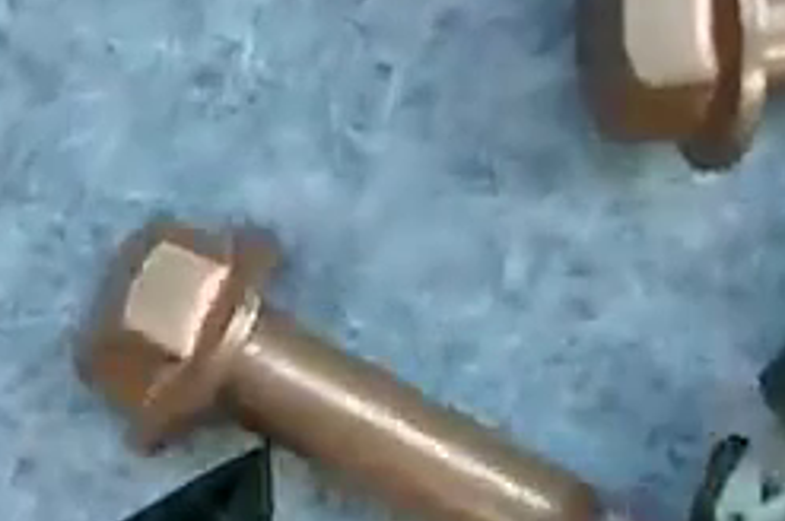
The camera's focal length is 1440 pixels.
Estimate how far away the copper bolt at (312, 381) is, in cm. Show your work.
Actual span ≈ 4.4 cm
Opposite edges: (98, 298), (593, 490)
Span in the image = √((593 − 98)² + (490 − 298)²) = 531 px
Depth = focal length × actual span / span in the image = 1440 × 4.4 / 531 = 11.9 cm
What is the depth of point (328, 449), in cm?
11.5
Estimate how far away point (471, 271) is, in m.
0.11
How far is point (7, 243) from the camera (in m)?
0.11
